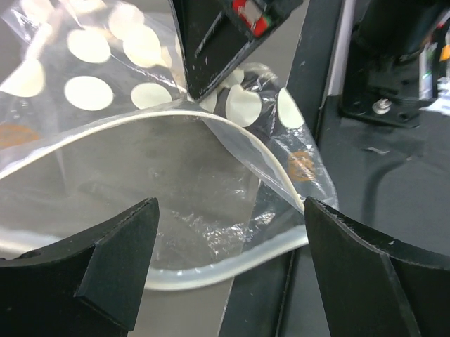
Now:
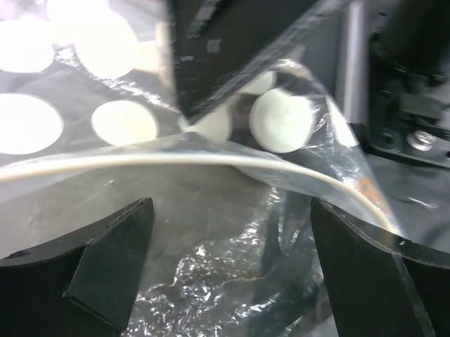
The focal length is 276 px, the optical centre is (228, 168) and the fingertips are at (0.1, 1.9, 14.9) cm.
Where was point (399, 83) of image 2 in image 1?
[374, 63]
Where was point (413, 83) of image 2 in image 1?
[383, 63]
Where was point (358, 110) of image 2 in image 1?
[339, 85]
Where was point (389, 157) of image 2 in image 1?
[358, 119]
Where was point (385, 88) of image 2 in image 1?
[363, 67]
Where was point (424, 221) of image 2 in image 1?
[377, 163]
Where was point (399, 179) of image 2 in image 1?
[364, 135]
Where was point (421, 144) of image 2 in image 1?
[380, 110]
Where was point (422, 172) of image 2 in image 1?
[382, 129]
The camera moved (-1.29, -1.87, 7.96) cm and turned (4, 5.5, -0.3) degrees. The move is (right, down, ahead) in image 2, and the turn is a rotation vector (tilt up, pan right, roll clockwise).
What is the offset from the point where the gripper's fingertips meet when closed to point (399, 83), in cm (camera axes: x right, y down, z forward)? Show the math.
Same point in image 1: (374, 63)
Lens distortion: small
With the camera's turn undone = (374, 63) rotated by (-4, -5.5, 0.3) degrees = (339, 89)
Disparity in x = 339 − 399 = -60 px
Pixels from centre = 339 − 228 = 111 px
Depth = (focal length × move right − pixels from centre × move ahead) ÷ disparity = (276 × (-1.29) − 111 × 7.96) ÷ (-60) = (-356.04 − 883.56) ÷ (-60) = -1239.6 ÷ (-60) = 20.7 cm
Right of the camera ≈ 13.0 cm
Down from the camera ≈ -6.5 cm
Offset = (right, down, depth) − fingertips = (13.0, -6.5, 20.7) − (0.1, 1.9, 14.9) = (12.9, -8.4, 5.8) cm
If I closed now, would that point be between the fingertips? no
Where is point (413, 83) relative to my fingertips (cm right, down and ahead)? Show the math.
Same point in image 1: (383, 63)
Lens distortion: small
With the camera's turn undone = (383, 63) rotated by (-4, -5.5, 0.3) degrees = (347, 89)
Disparity in x = 347 − 413 = -66 px
Pixels from centre = 347 − 228 = 119 px
Depth = (focal length × move right − pixels from centre × move ahead) ÷ disparity = (276 × (-1.29) − 119 × 7.96) ÷ (-66) = (-356.04 − 947.24) ÷ (-66) = -1303.28 ÷ (-66) = 19.7 cm
Right of the camera ≈ 13.4 cm
Down from the camera ≈ -6.2 cm
Offset = (right, down, depth) − fingertips = (13.4, -6.2, 19.7) − (0.1, 1.9, 14.9) = (13.3, -8.1, 4.8) cm
If I closed now, would that point be between the fingertips? no
